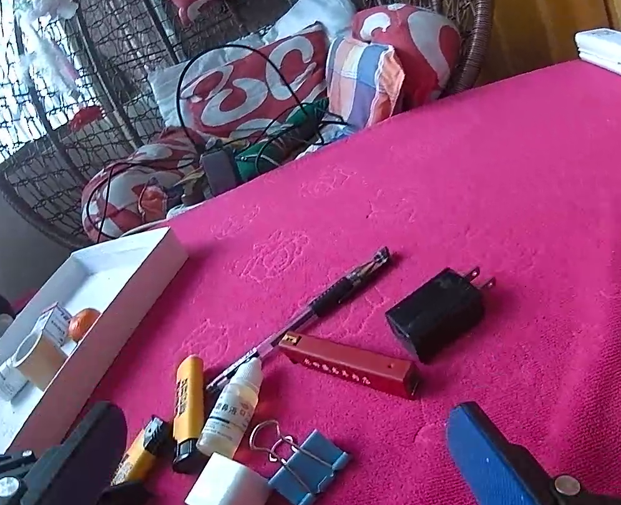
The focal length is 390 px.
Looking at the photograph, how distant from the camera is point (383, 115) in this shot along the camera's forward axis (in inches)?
18.20

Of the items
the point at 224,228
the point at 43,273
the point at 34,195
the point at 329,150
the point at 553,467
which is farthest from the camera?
the point at 43,273

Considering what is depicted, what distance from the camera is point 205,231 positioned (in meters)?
0.430

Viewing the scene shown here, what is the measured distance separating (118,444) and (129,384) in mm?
202

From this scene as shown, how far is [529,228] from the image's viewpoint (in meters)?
0.210

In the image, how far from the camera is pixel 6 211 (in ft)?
2.262

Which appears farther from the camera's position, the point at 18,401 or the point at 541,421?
the point at 18,401

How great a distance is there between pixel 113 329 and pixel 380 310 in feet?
0.759

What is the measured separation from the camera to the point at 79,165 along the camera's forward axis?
0.742m

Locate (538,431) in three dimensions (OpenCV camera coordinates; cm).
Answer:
(9.2, 6.7, 12.1)

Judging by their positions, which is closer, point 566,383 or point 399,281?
point 566,383

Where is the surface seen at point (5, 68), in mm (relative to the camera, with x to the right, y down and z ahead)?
(-663, -437, 583)

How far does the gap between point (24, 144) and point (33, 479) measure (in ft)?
2.740

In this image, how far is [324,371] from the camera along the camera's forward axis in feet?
0.636

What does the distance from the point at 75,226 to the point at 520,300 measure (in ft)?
2.330

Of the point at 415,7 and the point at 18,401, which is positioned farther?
the point at 415,7

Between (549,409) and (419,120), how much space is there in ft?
1.163

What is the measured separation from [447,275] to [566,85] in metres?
0.342

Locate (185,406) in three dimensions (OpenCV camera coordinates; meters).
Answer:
(-0.071, 0.087, 0.198)

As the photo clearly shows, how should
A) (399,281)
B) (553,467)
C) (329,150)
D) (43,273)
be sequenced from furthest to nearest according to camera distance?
(43,273), (329,150), (399,281), (553,467)

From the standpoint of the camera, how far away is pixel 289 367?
21.2 cm

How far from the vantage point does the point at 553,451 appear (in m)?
0.110

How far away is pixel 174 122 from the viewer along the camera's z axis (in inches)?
35.01
